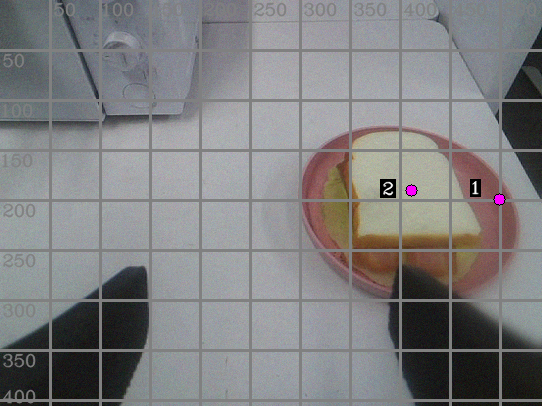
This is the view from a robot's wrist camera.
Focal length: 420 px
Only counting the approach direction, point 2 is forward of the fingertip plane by 263 millimetres.
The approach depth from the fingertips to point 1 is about 284 millimetres.
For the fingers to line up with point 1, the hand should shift 231 millimetres right.
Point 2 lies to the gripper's right.
